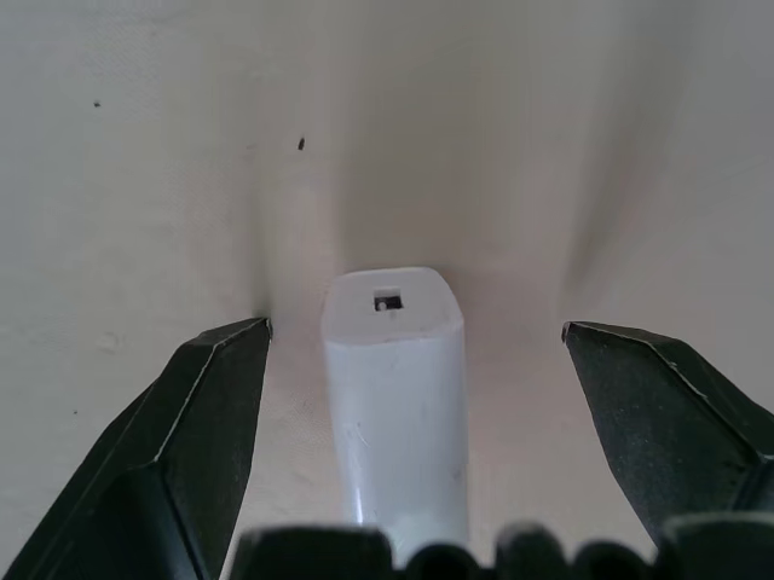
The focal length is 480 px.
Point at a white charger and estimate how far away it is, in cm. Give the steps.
Position in the image: (393, 329)
Endpoints: (332, 422), (466, 411)
Size in pixels = √((466 − 332)² + (422 − 411)²) = 134 px
Real size ≈ 2.3 cm
Depth = focal length × real size / size in pixels = 480 × 2.3 / 134 = 8.2 cm
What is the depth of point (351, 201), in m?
0.10
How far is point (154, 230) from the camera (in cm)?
9.9
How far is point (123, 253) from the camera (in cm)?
10.0
